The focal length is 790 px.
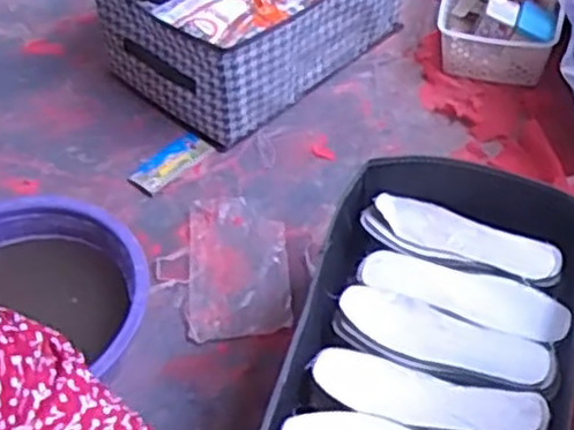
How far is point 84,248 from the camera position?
103.3cm

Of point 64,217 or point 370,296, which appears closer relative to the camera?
point 370,296

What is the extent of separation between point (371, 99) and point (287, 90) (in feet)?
0.47

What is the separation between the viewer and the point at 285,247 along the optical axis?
1065 millimetres

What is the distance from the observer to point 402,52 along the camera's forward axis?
1343 mm

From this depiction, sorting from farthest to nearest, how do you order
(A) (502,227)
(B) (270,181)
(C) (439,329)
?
(B) (270,181) → (A) (502,227) → (C) (439,329)

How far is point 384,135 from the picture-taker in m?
1.20

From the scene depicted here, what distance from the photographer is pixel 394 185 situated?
939 mm

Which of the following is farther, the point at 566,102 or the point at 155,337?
the point at 566,102

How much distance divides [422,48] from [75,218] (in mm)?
629

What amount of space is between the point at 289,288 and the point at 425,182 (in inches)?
8.96

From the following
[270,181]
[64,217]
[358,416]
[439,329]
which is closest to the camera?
[358,416]

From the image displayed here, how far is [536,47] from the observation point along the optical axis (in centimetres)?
121.1

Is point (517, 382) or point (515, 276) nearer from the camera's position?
point (517, 382)

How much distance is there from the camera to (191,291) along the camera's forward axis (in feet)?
3.38

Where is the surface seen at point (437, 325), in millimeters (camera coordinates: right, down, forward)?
(162, 119, 838)

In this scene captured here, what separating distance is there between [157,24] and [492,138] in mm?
530

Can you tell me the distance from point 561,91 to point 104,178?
719 mm

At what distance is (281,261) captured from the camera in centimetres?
105.2

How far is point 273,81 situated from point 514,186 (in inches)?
16.28

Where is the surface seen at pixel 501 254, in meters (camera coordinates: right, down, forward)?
(0.249, 0.045, 0.892)

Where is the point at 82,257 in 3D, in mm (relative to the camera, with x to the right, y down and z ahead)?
(-258, 54, 1037)

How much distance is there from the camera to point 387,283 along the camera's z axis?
2.849ft
